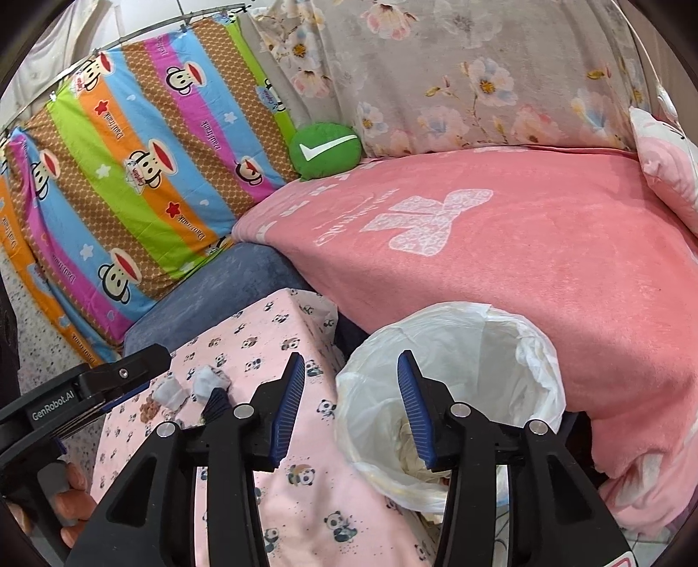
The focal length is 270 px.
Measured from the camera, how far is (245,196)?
112.2 cm

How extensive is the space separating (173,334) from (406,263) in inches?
28.01

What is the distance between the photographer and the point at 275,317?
0.526m

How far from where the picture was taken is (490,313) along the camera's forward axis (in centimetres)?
31.1

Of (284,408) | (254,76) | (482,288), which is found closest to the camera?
(284,408)

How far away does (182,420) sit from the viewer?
0.373 meters

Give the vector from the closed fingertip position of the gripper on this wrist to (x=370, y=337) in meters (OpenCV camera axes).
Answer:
(0.025, 0.022, 0.229)

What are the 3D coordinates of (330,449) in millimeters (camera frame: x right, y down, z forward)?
(-23, 174, 267)

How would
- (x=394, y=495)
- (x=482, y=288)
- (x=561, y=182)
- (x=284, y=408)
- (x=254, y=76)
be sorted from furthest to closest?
(x=254, y=76) > (x=561, y=182) > (x=482, y=288) > (x=394, y=495) > (x=284, y=408)

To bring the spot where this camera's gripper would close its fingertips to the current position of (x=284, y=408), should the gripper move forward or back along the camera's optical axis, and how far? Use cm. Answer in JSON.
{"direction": "back", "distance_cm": 4.1}

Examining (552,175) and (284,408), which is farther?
(552,175)

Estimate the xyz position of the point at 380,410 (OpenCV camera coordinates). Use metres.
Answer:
(0.039, 0.157, 0.339)

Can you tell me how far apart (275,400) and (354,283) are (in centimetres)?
48.1

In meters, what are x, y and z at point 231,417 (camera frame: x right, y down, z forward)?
(-0.038, 0.040, 0.074)

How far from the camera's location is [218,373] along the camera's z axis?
1.277 feet

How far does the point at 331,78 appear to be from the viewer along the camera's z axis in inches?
36.42

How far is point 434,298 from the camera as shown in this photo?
15.52 inches

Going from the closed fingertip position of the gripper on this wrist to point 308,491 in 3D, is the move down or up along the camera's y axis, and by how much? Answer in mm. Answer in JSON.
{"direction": "down", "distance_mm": 176}

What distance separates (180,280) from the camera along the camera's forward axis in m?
1.012

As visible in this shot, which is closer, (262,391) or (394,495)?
(262,391)

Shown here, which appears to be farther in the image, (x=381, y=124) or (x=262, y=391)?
(x=381, y=124)

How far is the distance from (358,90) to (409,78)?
260mm

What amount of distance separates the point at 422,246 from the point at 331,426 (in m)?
0.313

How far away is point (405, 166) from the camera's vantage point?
0.881m

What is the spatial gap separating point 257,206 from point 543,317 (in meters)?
1.190

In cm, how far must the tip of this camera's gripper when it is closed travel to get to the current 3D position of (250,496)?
8.4

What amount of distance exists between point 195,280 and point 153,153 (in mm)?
572
